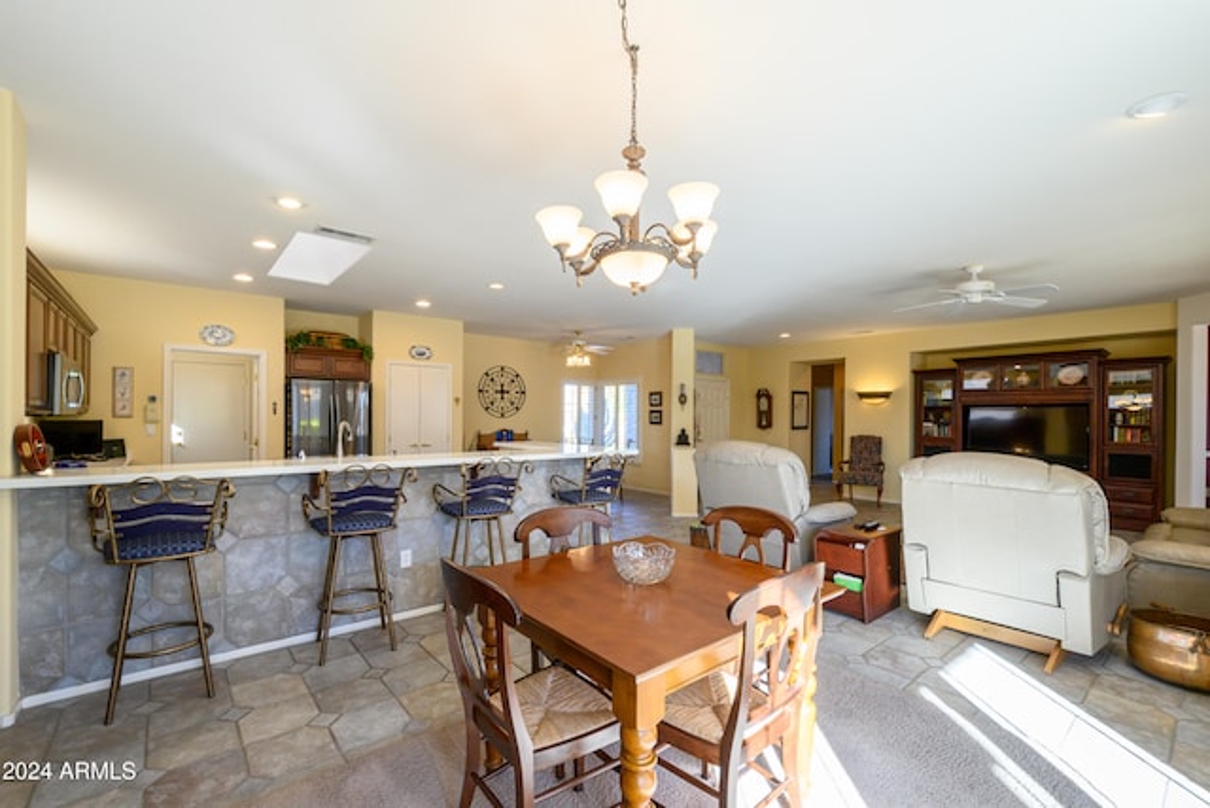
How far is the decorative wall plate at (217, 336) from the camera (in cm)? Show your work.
Opposite edges: (198, 335), (235, 335)
True span ~ 38.1 cm
Span in pixels = 235 - 198 = 37 px
Focal length ~ 540 px
Distance from the camera = focal length * true span / span in pixels = 540 * 38.1 / 37 = 556.1 cm
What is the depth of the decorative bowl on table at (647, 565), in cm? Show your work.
Opposite edges: (611, 560), (675, 560)
True span ~ 23.4 cm
Span in pixels = 675 - 611 = 64 px
Distance from the camera = focal length * true span / span in pixels = 540 * 23.4 / 64 = 197.4 cm
